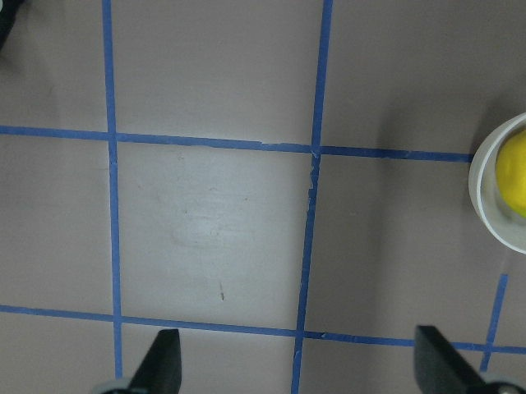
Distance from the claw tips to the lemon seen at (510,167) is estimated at 0.35 m.
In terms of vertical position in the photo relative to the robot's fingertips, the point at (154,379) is further down.
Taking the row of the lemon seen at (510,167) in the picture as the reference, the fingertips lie below it.
